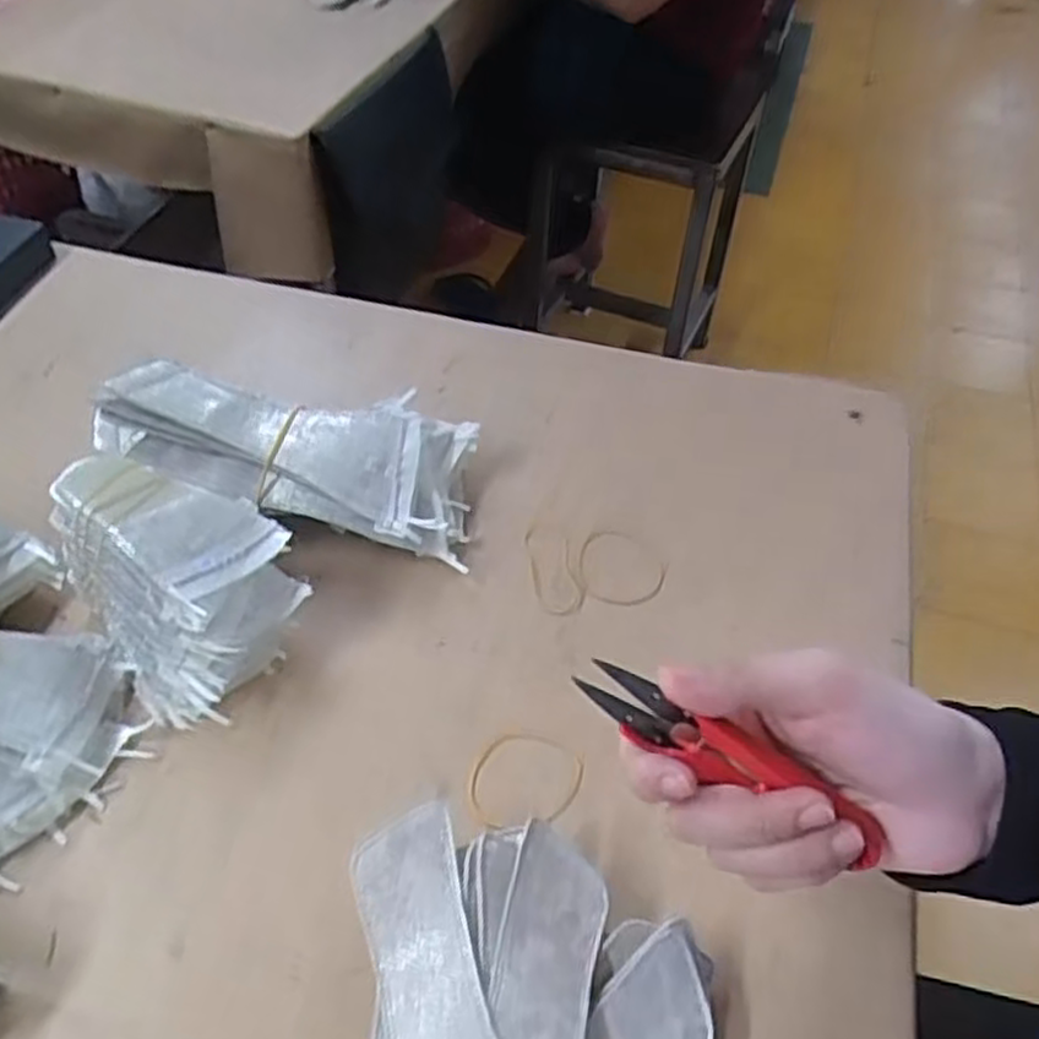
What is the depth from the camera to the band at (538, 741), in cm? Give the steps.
Edge pixels: (466, 779), (583, 779)
Real size across the view ≈ 5.2 cm
Size in pixels = 583 - 466 = 117 px
Focal length ≈ 900 px
Distance = focal length * real size / size in pixels = 900 * 5.2 / 117 = 40.0 cm
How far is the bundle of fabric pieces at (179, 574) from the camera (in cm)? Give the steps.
Edge pixels: (72, 463), (225, 723)
Real size across the view ≈ 14.4 cm
Size in pixels = sqrt((225 - 72)^2 + (723 - 463)^2) = 302 px
Distance = focal length * real size / size in pixels = 900 * 14.4 / 302 = 42.9 cm
